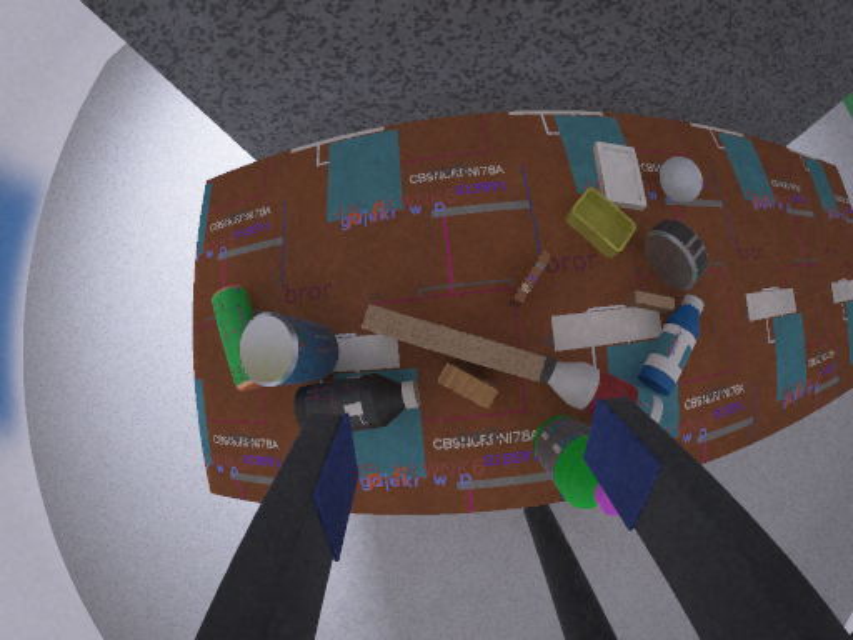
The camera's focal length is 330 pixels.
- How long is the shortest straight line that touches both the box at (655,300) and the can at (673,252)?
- Approx. 0.013 m
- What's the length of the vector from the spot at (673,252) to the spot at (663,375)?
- Approx. 0.140 m
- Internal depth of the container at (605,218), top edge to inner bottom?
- Approx. 0.025 m
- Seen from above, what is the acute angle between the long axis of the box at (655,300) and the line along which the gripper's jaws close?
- Approx. 11 degrees
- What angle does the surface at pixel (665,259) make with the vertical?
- Approx. 0 degrees
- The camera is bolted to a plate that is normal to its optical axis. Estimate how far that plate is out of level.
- Approx. 9 degrees
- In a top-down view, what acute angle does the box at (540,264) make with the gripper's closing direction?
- Approx. 53 degrees
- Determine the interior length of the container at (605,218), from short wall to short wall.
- Approx. 0.071 m
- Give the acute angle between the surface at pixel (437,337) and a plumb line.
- Approx. 90 degrees
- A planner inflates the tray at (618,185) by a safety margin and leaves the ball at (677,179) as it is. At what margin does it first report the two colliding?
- Approx. 0.029 m
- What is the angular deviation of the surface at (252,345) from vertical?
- Approx. 90 degrees
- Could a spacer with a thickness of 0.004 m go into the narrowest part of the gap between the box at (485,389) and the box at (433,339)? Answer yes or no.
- Yes
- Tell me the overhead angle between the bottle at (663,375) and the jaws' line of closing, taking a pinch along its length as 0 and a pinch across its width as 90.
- Approx. 53 degrees
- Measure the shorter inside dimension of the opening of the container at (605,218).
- Approx. 0.044 m
